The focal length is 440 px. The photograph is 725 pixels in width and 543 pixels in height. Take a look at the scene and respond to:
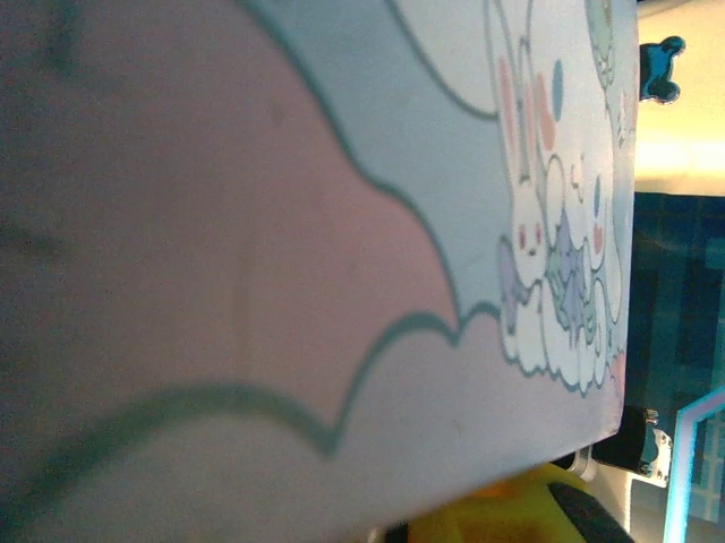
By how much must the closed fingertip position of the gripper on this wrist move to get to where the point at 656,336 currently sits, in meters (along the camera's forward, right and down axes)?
(0.396, 0.328, 0.039)

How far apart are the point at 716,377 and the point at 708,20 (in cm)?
35.9

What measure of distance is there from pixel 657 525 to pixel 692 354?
189 mm

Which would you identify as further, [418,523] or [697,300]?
[697,300]

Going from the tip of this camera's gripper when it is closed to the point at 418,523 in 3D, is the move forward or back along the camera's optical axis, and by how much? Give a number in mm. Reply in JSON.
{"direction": "back", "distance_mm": 41}

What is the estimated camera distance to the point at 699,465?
0.462m

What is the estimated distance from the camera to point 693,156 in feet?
0.997

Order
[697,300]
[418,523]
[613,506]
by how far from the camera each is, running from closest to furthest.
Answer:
[418,523]
[613,506]
[697,300]

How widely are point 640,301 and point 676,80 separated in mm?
278

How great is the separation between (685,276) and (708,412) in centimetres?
14.6

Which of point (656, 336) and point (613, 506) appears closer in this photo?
point (613, 506)

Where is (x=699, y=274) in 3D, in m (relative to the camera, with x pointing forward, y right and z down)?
(0.477, 0.369, 0.004)

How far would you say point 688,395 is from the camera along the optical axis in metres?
0.472

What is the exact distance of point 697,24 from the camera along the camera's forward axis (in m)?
0.294

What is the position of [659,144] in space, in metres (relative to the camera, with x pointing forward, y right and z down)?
(0.308, 0.210, -0.090)

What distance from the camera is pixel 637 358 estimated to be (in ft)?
1.624

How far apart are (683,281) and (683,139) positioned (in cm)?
24.8

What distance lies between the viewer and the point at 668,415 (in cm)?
47.8

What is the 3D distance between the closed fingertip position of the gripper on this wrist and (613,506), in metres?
0.120

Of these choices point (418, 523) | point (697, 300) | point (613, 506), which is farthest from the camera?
point (697, 300)

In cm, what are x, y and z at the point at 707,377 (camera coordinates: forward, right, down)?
(46.6, 36.9, 11.4)

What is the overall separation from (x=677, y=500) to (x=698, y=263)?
25.7cm

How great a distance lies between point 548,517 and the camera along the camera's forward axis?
5.4 cm

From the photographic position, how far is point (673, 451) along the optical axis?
0.473m

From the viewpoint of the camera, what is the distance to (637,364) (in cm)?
49.5
